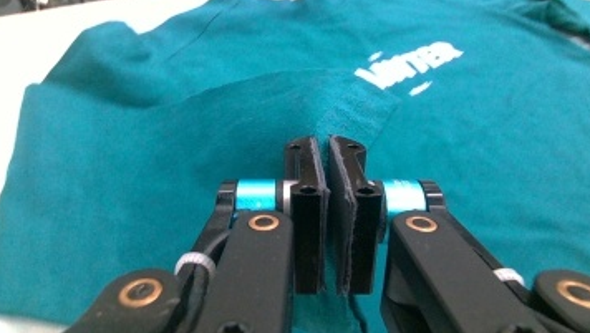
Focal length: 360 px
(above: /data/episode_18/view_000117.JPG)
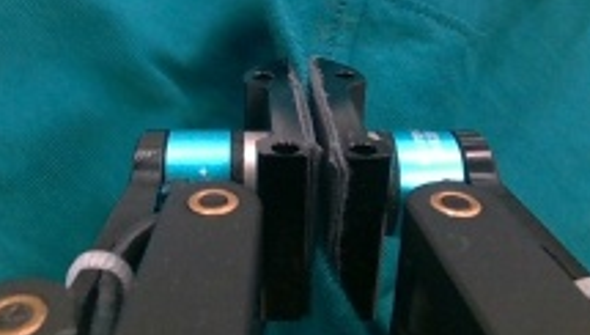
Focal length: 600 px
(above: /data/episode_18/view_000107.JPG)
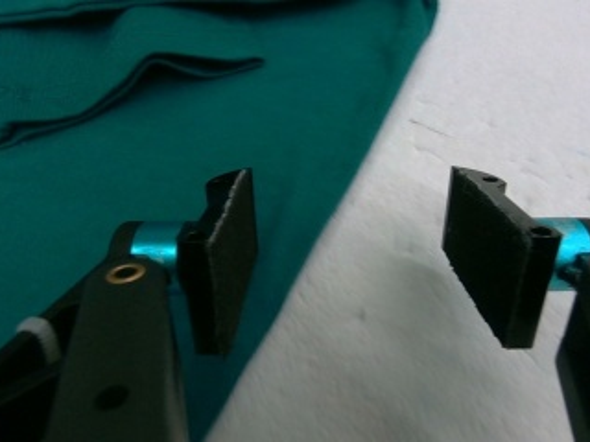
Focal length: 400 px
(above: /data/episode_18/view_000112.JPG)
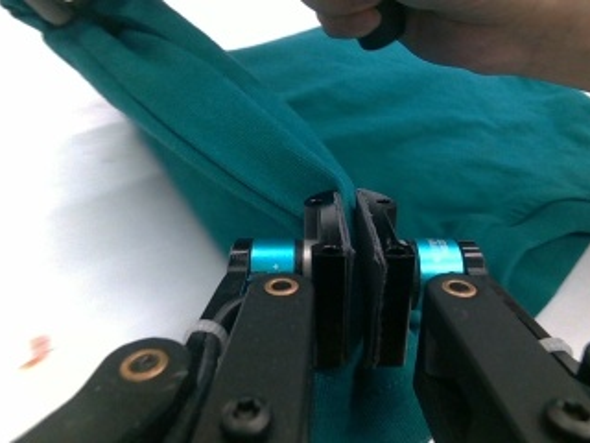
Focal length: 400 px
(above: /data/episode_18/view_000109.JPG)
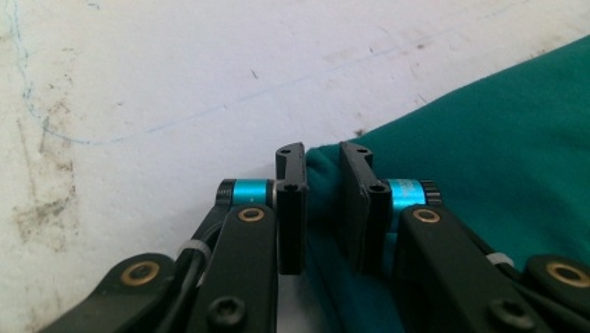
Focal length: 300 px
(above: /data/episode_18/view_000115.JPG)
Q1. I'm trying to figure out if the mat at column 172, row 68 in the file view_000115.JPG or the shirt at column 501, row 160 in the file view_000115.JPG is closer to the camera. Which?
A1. the shirt

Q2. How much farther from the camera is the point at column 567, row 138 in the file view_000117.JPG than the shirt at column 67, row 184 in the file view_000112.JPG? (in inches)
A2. 5.0 in

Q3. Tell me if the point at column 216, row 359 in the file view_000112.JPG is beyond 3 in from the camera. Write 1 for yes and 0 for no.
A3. 1

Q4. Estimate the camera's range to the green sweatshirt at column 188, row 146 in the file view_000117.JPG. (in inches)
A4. approximately 8.2 in

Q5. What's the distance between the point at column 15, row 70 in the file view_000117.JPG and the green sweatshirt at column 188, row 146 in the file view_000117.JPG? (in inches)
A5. approximately 6.7 in

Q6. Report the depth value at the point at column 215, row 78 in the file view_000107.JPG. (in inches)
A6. approximately 5.5 in

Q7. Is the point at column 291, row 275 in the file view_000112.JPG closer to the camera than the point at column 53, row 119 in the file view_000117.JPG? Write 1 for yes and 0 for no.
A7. 1

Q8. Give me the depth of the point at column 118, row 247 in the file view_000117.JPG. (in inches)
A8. approximately 6.8 in

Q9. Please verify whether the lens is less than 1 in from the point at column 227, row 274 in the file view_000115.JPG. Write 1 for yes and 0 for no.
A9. 0

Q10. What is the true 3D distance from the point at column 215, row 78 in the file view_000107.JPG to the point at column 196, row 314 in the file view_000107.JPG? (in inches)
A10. approximately 3.5 in

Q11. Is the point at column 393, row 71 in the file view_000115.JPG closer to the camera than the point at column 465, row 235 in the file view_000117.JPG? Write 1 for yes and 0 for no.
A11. 0

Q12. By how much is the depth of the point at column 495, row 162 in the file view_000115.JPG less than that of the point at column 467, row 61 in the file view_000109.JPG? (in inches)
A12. 2.6 in

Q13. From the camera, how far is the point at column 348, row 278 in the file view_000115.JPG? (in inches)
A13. approximately 3.4 in

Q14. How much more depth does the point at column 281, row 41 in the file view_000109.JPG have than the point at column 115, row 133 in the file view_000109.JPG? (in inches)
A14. approximately 3.2 in

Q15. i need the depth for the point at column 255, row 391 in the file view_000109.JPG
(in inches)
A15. approximately 2.0 in

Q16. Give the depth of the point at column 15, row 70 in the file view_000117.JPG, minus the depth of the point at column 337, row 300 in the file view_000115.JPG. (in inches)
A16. 7.1 in

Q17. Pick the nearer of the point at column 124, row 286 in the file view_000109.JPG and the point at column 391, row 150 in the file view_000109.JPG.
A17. the point at column 124, row 286 in the file view_000109.JPG

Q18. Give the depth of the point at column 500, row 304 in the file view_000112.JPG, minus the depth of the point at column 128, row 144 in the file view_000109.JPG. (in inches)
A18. -5.3 in

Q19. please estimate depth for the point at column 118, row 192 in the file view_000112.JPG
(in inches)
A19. approximately 4.9 in

